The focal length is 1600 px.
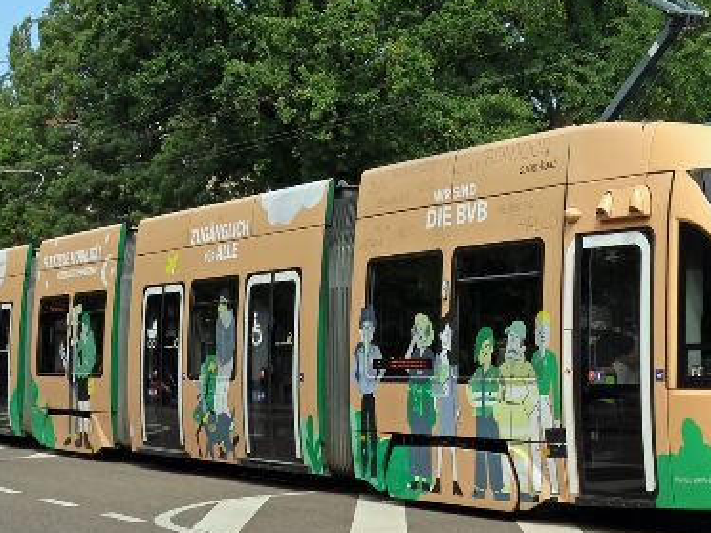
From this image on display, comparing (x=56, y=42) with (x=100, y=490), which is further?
(x=56, y=42)

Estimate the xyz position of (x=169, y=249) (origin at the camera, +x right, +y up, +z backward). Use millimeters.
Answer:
(-2473, 236, -21439)

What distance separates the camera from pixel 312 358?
1735cm

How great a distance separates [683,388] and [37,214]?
137 ft

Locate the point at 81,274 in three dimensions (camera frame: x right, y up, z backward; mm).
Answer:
(-4142, -105, -24490)

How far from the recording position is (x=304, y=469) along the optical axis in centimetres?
1753

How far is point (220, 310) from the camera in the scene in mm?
19632

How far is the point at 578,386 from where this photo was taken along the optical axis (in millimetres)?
12879

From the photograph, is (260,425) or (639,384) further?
(260,425)

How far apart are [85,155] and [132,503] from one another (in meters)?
33.4

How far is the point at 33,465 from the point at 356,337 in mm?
8033

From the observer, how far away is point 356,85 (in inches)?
1284

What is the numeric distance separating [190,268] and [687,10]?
732cm

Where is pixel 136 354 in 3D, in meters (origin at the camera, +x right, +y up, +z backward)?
(-3.00, -1.20, -22.28)

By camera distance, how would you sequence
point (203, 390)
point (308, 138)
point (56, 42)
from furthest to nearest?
1. point (56, 42)
2. point (308, 138)
3. point (203, 390)

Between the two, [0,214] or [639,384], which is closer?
[639,384]

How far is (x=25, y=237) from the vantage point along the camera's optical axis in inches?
2371

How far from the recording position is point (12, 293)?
91.0 feet

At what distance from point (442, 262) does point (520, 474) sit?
2.35 meters

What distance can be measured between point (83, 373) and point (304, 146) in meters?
10.8

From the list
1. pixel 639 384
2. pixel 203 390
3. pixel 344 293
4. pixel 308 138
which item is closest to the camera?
pixel 639 384

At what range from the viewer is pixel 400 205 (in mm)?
15797

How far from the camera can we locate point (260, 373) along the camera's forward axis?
18.5m
